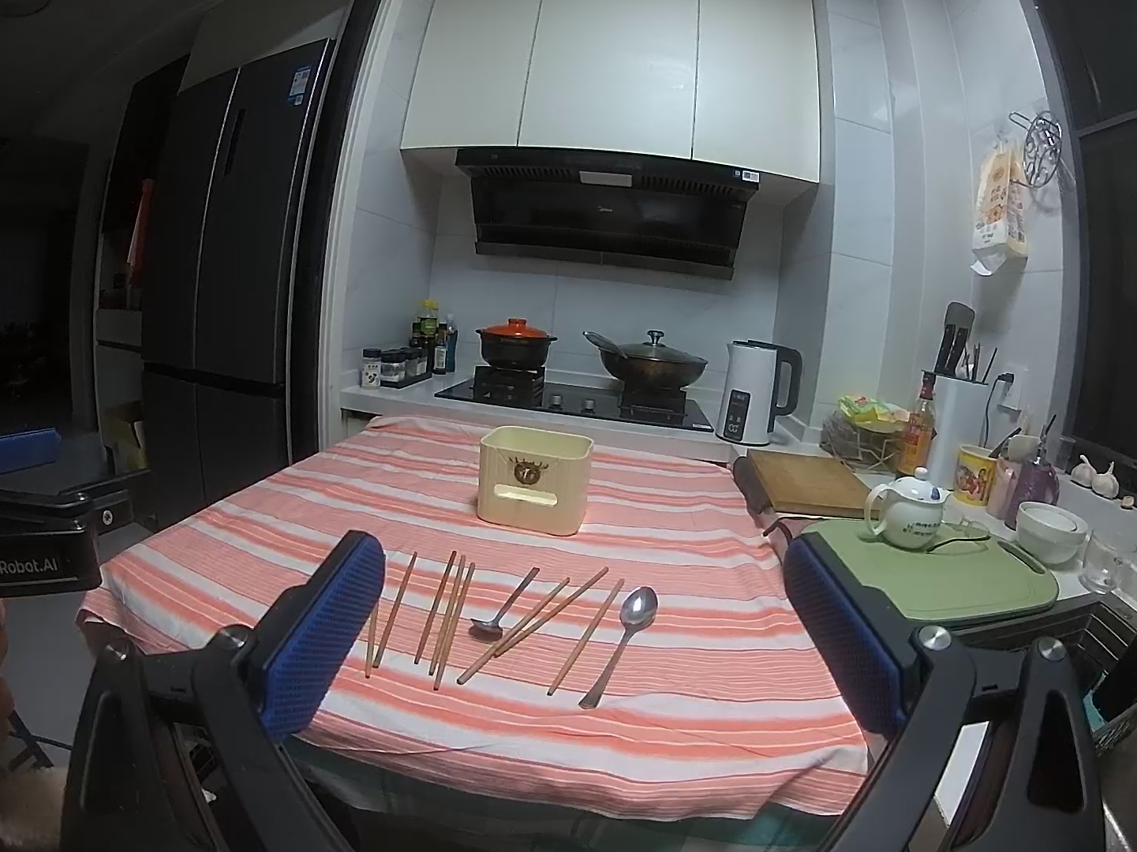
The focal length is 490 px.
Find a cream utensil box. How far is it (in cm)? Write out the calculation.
Location: (535, 476)
Edges: (479, 471), (587, 488)
Span in pixels = √((587 − 479)² + (488 − 471)²) = 109 px
Real span ≈ 16.5 cm
Depth = focal length × real span ÷ span in pixels = 490 × 16.5 ÷ 109 = 74.2 cm
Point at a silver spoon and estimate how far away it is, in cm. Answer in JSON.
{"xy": [640, 607], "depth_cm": 51.4}
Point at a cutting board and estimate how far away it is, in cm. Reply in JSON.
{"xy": [965, 582], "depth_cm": 44.0}
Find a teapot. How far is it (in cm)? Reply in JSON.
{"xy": [912, 507], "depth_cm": 53.5}
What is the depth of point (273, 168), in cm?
110.3
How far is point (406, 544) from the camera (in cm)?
62.2
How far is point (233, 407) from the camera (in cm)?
121.8
